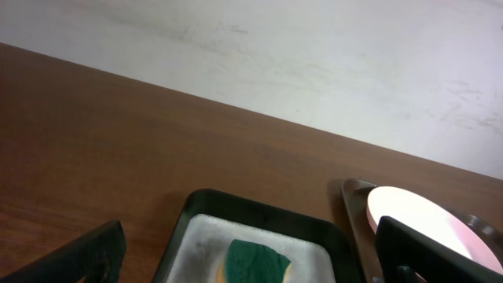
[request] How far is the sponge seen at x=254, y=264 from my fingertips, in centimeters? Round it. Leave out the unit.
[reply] 17
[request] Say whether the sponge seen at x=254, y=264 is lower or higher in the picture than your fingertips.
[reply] lower
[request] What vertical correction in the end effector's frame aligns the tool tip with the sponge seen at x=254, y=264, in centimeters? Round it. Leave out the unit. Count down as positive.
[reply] 14
